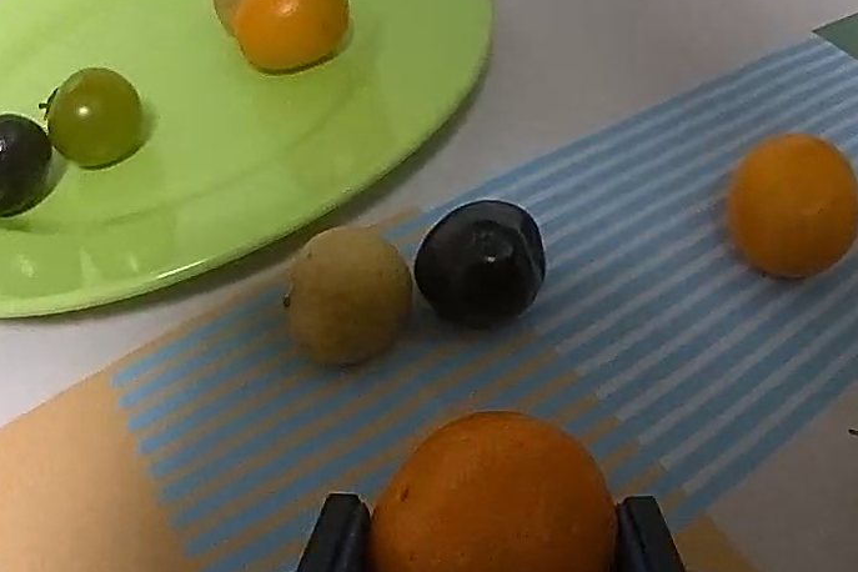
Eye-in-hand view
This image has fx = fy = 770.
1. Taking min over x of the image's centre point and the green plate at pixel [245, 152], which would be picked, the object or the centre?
The object
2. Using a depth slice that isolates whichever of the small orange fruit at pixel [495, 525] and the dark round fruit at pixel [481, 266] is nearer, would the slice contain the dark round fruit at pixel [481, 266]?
No
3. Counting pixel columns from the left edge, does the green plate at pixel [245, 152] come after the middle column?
No
